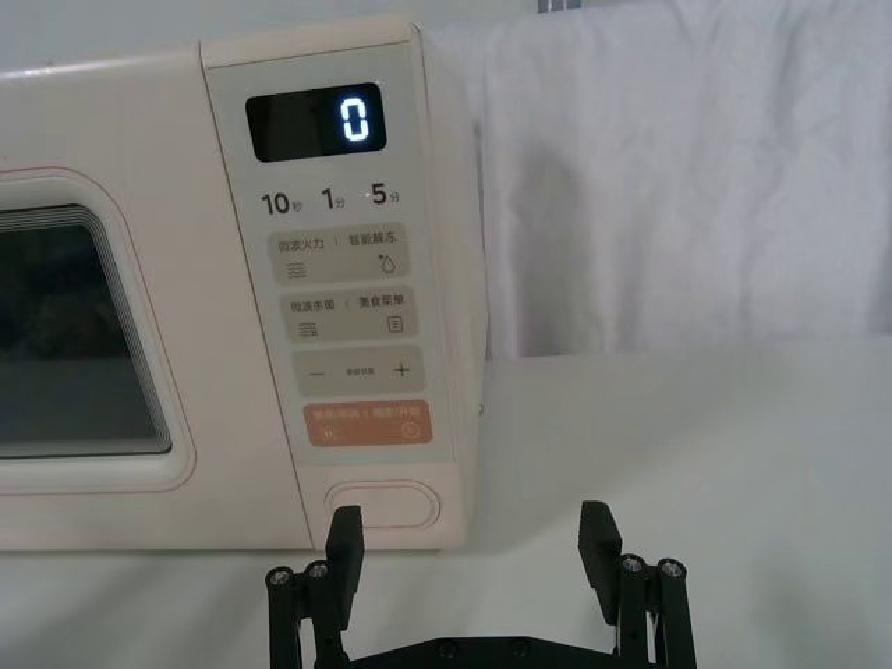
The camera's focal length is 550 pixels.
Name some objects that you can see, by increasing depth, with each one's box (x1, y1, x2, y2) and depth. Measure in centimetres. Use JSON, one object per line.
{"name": "white microwave oven", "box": [0, 17, 488, 551], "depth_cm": 23.6}
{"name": "white curtain", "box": [435, 0, 892, 357], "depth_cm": 52.4}

